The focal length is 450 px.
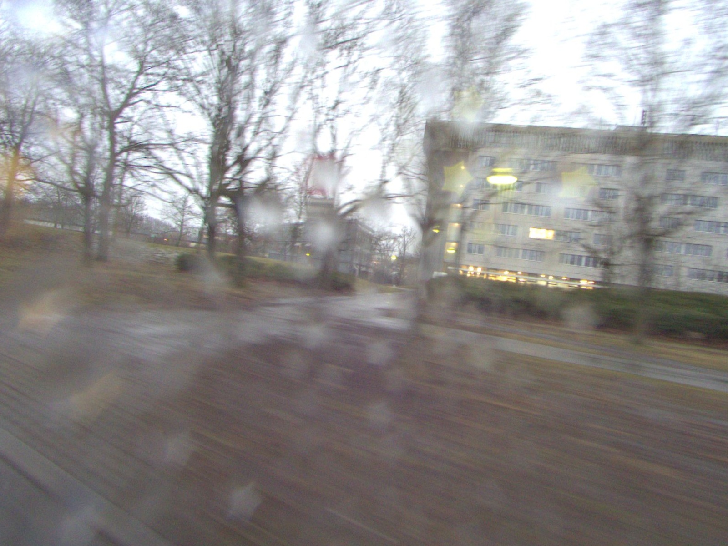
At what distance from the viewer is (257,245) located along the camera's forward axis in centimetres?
629

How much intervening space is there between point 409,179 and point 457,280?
1663 cm

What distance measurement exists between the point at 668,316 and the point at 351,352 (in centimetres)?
1859

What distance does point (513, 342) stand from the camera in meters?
11.0

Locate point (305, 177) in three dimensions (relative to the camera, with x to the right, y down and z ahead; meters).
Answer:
(-0.82, -1.29, 6.38)

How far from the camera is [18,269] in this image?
15.7 m

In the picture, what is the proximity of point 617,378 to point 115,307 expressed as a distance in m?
10.3

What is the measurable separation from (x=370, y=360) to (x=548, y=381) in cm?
277

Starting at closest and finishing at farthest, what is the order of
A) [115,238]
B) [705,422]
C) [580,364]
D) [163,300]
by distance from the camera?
[705,422] < [580,364] < [163,300] < [115,238]

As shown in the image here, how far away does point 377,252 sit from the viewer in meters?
6.39

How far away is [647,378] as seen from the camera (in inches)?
311

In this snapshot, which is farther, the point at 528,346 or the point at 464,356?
the point at 528,346

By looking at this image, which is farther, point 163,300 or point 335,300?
point 163,300

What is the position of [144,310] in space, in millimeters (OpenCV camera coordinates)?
(-5024, 822, 10492)

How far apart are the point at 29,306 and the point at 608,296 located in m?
21.3

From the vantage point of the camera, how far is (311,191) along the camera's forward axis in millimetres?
6360

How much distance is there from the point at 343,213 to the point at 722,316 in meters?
21.3

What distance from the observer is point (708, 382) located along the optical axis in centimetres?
824

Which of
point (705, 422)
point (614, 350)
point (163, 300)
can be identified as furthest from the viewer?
point (614, 350)

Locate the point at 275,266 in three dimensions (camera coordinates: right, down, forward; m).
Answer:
(-1.22, -0.09, 6.33)

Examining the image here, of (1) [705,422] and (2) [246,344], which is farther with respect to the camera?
(2) [246,344]

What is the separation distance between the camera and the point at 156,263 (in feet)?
101

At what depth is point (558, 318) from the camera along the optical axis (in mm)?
20928
